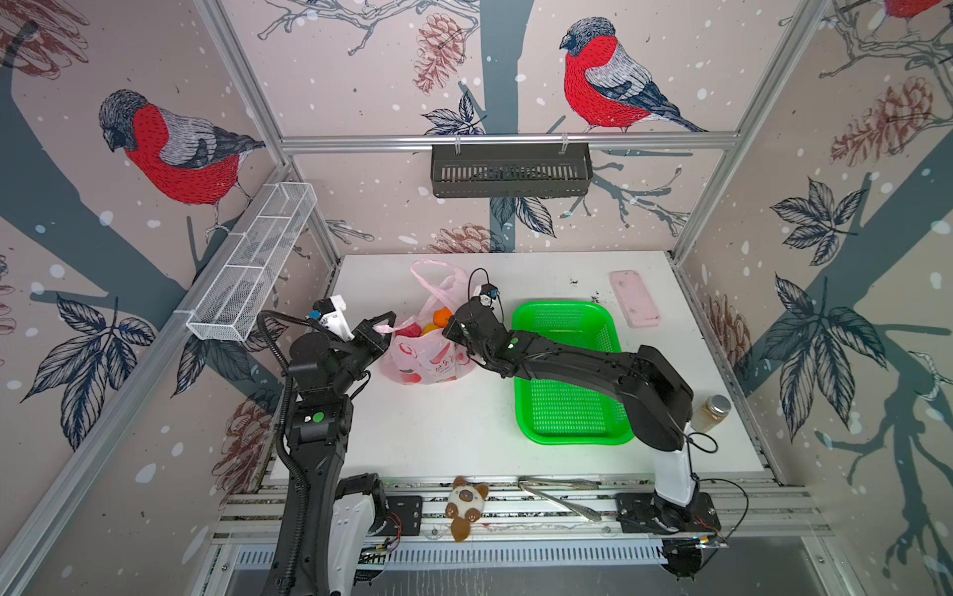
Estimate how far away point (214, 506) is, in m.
0.743
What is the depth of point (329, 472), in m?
0.487
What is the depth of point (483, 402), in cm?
90.8
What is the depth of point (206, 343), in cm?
73.4
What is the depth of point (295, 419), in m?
0.526
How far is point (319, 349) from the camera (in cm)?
53.4
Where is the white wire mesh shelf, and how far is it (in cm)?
(243, 273), 77.9 cm
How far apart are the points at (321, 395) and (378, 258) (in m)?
0.762
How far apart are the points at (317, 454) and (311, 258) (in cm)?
81.9
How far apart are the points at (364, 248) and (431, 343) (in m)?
0.606
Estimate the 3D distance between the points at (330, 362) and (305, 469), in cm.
14.6
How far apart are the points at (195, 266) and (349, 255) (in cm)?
56.9
